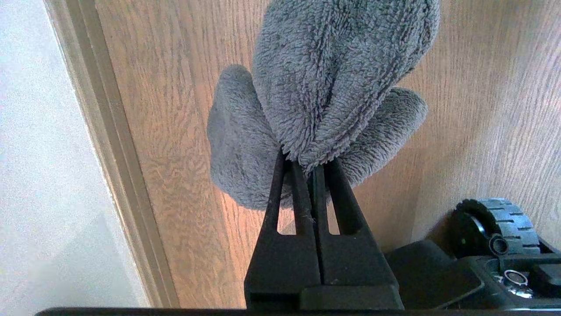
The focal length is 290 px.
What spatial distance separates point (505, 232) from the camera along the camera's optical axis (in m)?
0.391

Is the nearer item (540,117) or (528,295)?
(528,295)

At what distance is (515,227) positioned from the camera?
39.8cm

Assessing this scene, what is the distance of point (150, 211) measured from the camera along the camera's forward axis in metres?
0.510

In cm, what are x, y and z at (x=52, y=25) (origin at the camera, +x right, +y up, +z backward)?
(-27.7, 16.6, -34.5)

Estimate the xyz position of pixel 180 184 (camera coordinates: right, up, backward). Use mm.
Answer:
(-174, -40, -496)

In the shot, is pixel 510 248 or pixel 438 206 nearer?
pixel 510 248

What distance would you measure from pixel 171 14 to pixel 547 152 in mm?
634

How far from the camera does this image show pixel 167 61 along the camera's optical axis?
1.376 feet

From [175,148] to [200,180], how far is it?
0.225ft

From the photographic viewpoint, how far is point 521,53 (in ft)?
1.374

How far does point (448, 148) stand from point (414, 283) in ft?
0.747

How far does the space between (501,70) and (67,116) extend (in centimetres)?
61.9

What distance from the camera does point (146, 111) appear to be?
44.7cm

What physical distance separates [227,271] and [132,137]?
0.312 meters

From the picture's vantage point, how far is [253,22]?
403 mm

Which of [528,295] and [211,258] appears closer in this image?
[528,295]

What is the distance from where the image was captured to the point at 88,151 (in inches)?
15.77

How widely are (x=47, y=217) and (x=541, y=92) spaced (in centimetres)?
72.5

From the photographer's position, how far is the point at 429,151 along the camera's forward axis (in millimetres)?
471

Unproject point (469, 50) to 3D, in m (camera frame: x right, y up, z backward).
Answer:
(0.278, 0.164, -0.416)
